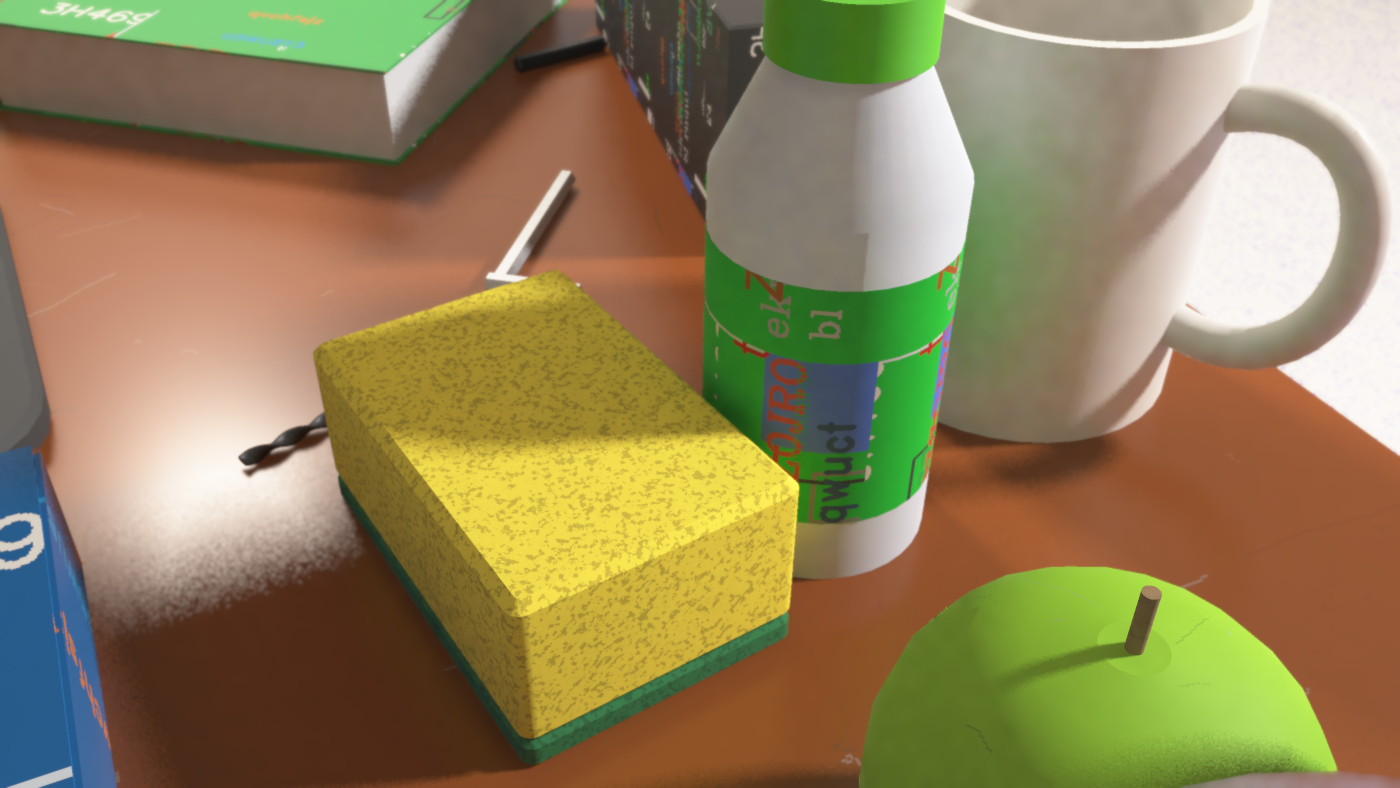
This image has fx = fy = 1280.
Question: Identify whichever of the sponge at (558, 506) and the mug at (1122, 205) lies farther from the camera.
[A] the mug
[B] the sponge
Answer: A

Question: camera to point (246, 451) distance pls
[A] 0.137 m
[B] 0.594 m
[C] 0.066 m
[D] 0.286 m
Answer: D

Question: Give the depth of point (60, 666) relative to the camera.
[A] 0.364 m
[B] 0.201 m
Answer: B

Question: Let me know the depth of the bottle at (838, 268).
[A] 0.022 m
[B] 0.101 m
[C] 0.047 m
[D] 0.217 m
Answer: D

